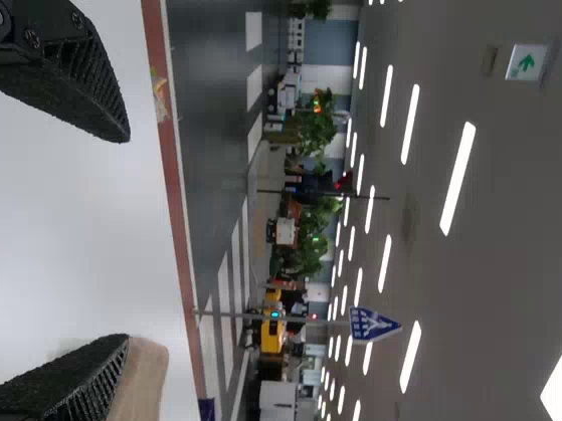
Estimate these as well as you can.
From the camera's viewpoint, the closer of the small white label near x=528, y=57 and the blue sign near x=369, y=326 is the small white label.
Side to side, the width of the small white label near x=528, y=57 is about 0.25 meters.
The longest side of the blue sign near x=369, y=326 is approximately 0.48 meters.
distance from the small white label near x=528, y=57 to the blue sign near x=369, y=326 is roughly 2.47 meters
